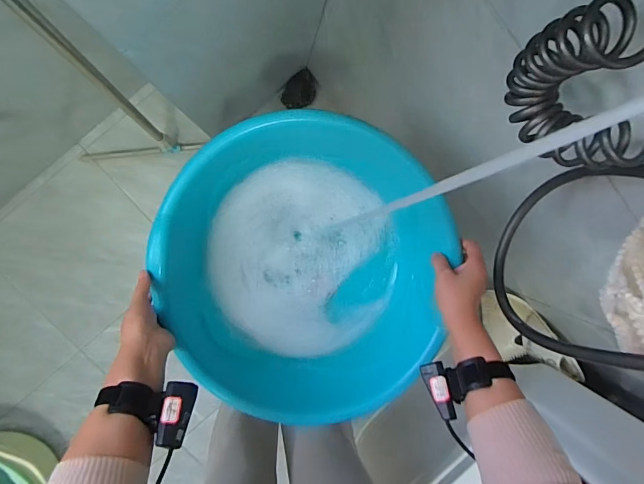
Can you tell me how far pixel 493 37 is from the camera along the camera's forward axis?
0.474 meters

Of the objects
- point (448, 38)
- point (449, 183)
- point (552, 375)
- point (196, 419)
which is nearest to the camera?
point (449, 183)

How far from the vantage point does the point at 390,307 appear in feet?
2.509

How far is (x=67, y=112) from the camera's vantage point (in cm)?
103.7

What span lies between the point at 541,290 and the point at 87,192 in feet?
3.919

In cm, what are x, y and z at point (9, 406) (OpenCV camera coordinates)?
(-89.2, 46.9, 116.7)

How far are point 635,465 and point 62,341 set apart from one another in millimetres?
1353

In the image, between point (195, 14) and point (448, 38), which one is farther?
point (448, 38)

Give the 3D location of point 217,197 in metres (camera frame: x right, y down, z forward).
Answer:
(-0.177, -0.075, 0.692)

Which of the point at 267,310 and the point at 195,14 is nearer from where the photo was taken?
the point at 195,14

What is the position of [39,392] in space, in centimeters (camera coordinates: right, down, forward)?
(-79.8, 42.6, 115.8)

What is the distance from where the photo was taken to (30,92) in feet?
3.032

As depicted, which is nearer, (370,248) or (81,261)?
(370,248)

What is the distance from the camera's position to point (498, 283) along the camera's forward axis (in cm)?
57.2

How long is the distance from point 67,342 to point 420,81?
44.90 inches

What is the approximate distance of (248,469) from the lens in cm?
72.9

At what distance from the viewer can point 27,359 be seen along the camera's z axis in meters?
1.144

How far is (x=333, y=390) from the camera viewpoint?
750mm

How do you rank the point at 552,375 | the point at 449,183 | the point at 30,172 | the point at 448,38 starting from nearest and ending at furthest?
the point at 449,183 < the point at 448,38 < the point at 552,375 < the point at 30,172

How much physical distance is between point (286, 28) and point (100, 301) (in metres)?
0.890

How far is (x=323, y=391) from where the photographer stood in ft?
2.453

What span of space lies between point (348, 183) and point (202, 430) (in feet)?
3.194

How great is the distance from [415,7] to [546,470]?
573 millimetres
